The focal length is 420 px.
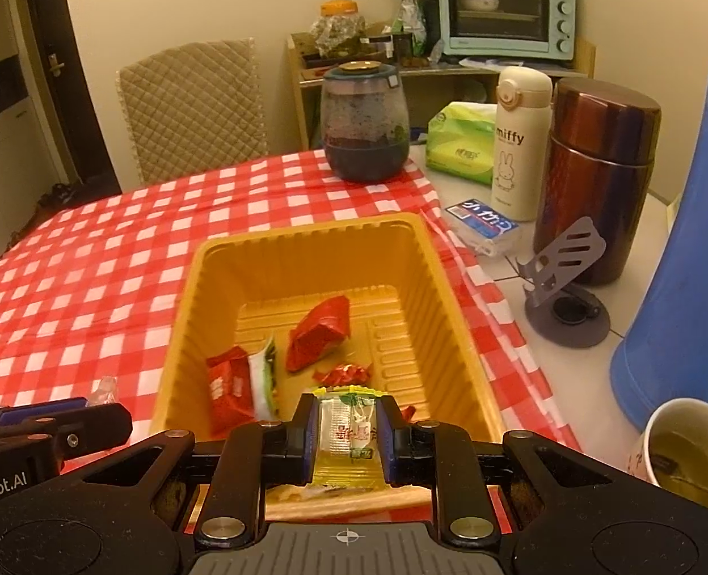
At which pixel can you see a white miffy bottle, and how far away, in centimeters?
(518, 144), 43.5 centimeters

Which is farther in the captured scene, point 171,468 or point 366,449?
point 366,449

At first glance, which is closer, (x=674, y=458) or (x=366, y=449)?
(x=366, y=449)

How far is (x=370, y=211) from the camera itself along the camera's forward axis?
52.9 centimetres

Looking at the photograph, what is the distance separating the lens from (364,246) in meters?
0.399

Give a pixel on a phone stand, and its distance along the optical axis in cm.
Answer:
(564, 280), 32.2 cm

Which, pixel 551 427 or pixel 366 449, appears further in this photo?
pixel 551 427

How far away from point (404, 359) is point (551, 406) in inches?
4.98

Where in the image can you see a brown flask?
(598, 178)

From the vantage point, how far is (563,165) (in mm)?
360

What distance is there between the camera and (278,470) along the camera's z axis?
0.284 feet

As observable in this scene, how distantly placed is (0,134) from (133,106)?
6.175 ft

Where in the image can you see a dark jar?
(362, 125)

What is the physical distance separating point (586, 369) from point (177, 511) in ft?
1.129

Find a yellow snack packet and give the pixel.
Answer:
(351,436)

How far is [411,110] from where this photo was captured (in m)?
1.410

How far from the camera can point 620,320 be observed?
35.8cm

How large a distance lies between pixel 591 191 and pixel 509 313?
0.461ft

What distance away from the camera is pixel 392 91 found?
52.3cm

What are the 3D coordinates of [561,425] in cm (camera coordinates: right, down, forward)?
(15.6, 10.2, 27.9)

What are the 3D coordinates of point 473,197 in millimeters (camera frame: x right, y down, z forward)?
(164, -124, 556)

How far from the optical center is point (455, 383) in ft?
0.880
